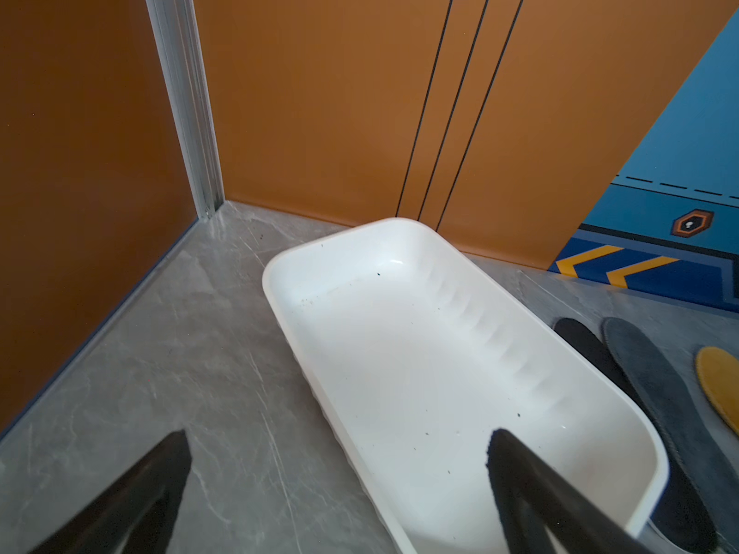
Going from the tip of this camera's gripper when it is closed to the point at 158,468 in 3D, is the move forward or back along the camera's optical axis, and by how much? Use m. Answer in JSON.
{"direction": "back", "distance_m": 0.023}

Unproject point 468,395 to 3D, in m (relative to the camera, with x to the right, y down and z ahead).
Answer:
(0.106, 0.121, 0.353)

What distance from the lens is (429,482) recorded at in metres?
0.28

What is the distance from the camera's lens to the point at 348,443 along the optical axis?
0.749 ft

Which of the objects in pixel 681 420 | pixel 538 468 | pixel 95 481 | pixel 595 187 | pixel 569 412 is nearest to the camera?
pixel 538 468

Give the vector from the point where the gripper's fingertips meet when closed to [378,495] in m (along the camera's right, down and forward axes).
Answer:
(0.014, 0.087, 0.114)

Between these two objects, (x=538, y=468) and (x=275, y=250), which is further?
(x=275, y=250)

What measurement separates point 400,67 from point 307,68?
0.12 meters

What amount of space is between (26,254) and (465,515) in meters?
0.45

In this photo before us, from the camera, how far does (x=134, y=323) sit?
33.5 cm

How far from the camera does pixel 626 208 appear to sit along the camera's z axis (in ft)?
1.60

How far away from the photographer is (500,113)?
42.2 centimetres

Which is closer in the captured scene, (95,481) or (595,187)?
(95,481)

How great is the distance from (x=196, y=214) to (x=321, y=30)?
1.110 ft

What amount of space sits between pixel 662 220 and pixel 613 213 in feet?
0.22

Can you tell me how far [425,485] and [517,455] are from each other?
0.23 m

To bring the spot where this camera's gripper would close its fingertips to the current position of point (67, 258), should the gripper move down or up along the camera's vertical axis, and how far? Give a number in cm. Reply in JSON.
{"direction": "up", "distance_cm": 6.7}

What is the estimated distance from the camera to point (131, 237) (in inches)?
14.80

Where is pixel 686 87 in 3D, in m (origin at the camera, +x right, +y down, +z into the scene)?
(0.359, -0.204, 0.387)

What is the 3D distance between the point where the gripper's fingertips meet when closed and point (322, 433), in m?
0.23

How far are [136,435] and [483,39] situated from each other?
53.5 centimetres

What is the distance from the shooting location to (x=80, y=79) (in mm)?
281

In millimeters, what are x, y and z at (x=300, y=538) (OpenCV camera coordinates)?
(-55, 192, 242)

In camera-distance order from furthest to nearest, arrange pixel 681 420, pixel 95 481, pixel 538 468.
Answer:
1. pixel 681 420
2. pixel 95 481
3. pixel 538 468

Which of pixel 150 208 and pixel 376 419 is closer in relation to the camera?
pixel 376 419

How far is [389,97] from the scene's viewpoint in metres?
0.42

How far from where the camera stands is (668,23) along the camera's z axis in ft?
1.16
